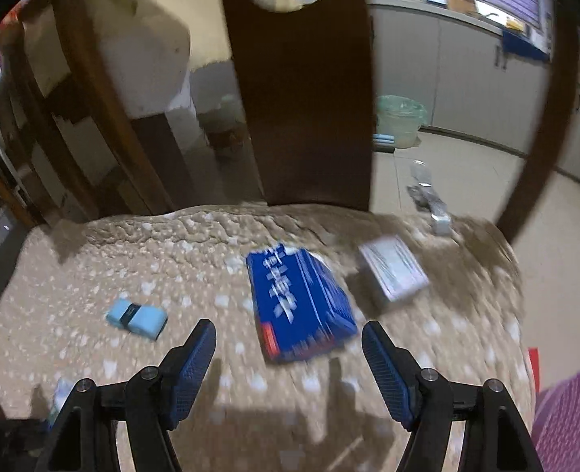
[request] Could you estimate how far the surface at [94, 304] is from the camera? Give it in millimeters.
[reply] about 213 millimeters
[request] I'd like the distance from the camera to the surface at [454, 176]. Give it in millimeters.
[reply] about 925 millimeters
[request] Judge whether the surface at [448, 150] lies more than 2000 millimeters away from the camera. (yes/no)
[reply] no
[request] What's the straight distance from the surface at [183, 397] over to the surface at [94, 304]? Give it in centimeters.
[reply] about 24.6 centimeters
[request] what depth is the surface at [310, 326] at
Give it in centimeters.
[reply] about 13.2 centimeters
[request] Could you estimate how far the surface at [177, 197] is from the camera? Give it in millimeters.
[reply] about 273 millimeters
